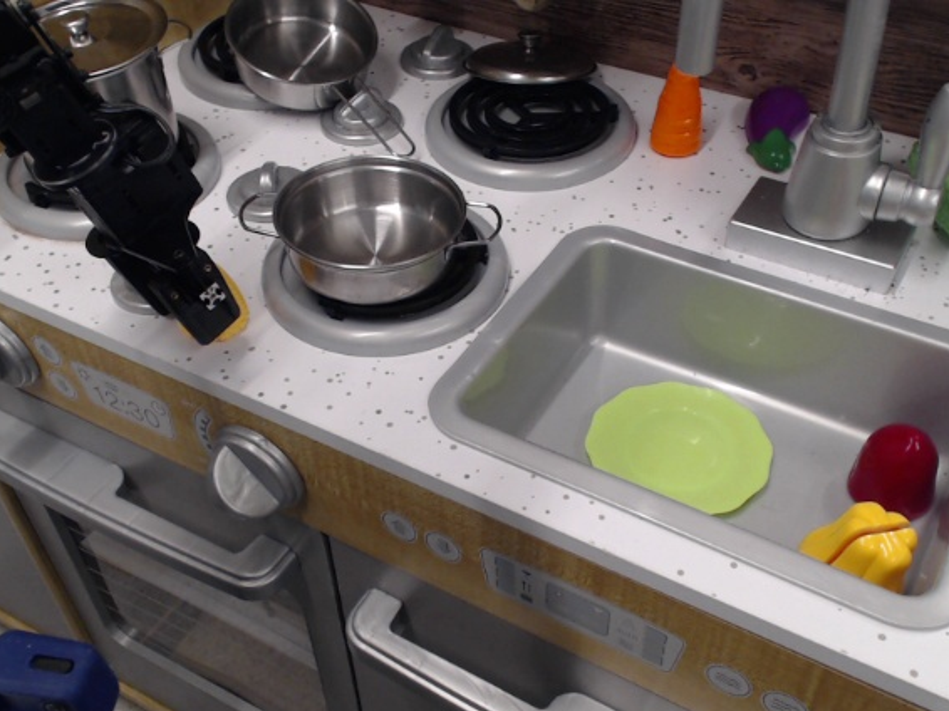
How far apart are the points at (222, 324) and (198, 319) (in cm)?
2.3
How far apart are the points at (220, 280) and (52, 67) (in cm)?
11.4
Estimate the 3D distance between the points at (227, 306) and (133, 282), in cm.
5.7
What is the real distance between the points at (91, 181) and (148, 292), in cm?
10.1
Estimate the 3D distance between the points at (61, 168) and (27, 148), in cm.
1.6
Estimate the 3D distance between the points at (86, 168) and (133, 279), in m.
0.09
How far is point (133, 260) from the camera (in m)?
0.52
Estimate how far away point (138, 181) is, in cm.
45.7
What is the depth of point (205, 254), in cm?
47.5
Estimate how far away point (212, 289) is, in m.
0.47
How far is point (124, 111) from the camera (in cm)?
45.6
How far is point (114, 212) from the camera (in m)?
0.46
